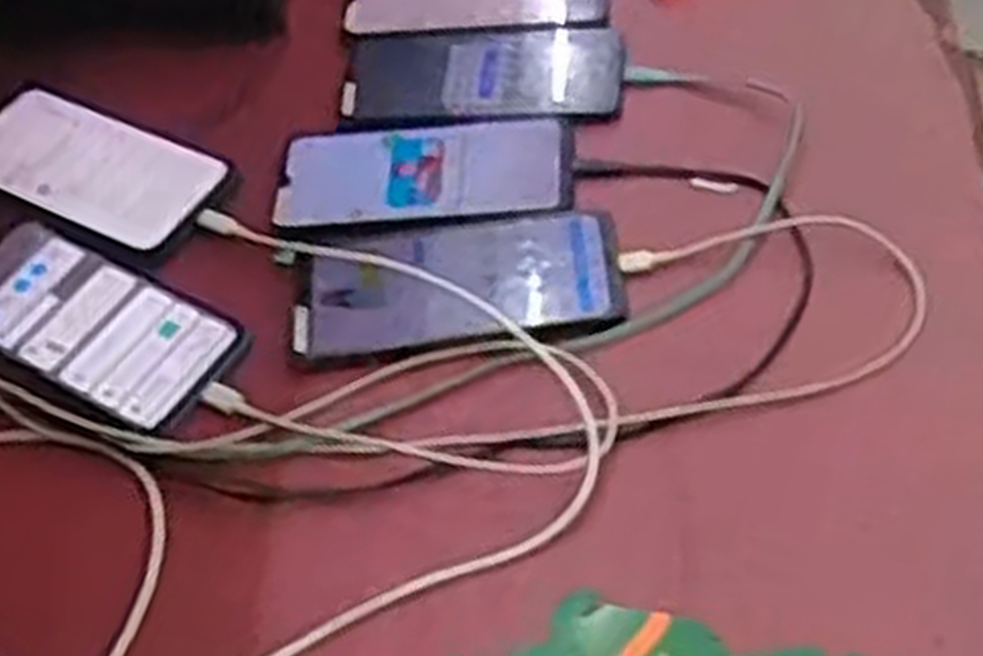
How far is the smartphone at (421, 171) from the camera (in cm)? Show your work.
Opposite edges: (276, 188), (572, 165)
Real size across the line of sight ≈ 16.7 cm
Size in the image = √((572 − 276)² + (188 − 165)²) = 297 px
Focal length ≈ 1430 px
Depth = focal length × real size / size in the image = 1430 × 16.7 / 297 = 80.4 cm
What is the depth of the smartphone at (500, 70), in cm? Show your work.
Opposite edges: (342, 85), (626, 72)
Real size across the line of sight ≈ 17.0 cm
Size in the image = √((626 − 342)² + (85 − 72)²) = 284 px
Depth = focal length × real size / size in the image = 1430 × 17.0 / 284 = 85.6 cm
